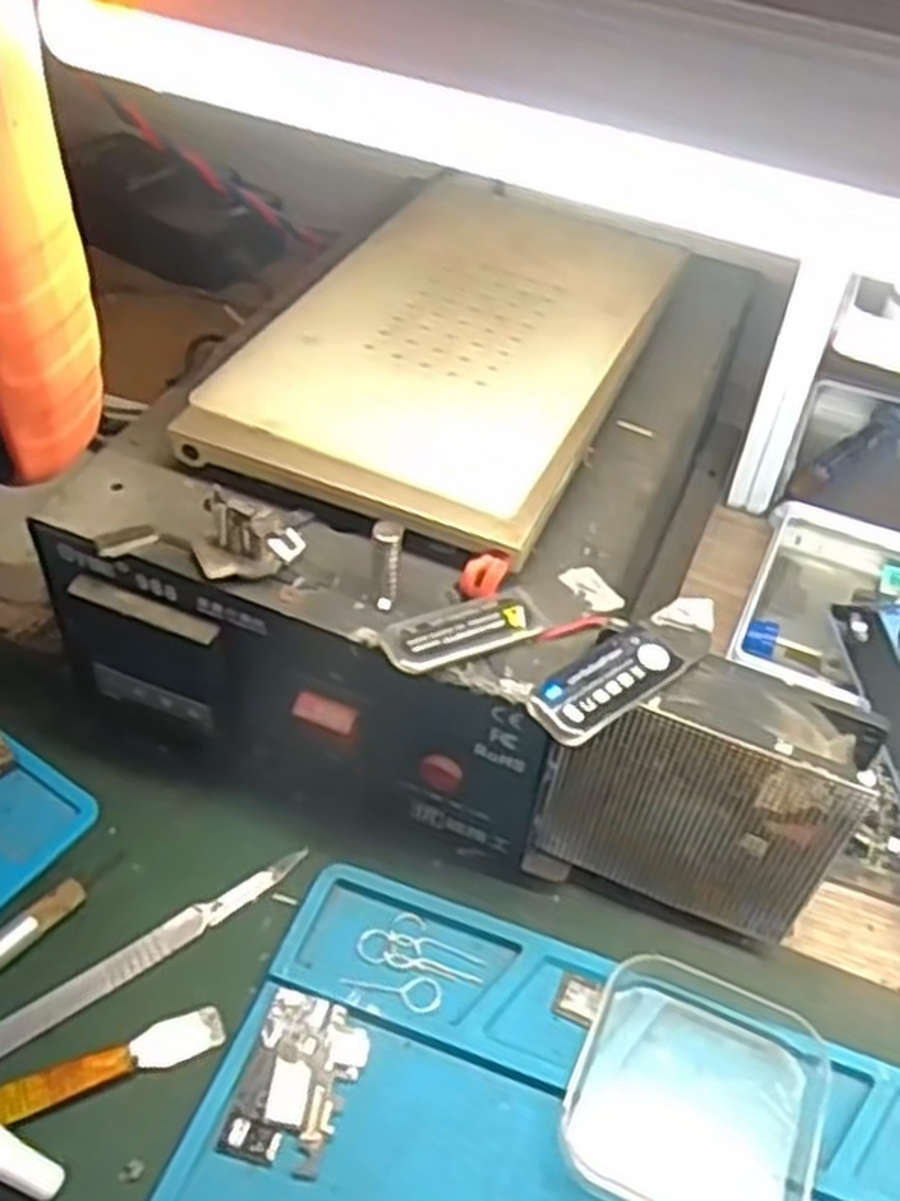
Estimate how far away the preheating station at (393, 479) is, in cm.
38.1
